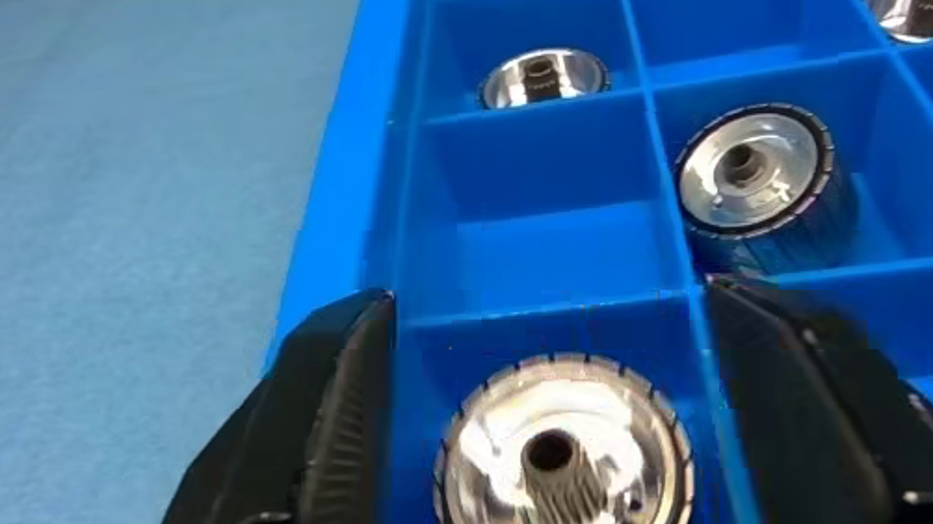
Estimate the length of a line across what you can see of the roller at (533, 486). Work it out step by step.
Physical size ≈ 4.1 cm
Opposite edges: (435, 486), (692, 486)
Apparent size = 692 - 435 = 257 px
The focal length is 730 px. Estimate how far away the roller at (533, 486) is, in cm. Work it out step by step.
Depth = focal length · physical size / apparent size = 730 · 4.1 / 257 = 11.6 cm
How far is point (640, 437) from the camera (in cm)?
11.7
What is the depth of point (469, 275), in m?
0.18
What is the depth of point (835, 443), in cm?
6.8
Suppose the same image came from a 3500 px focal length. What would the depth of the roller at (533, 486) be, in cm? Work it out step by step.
Depth = focal length · physical size / apparent size = 3500 · 4.1 / 257 = 55.8 cm
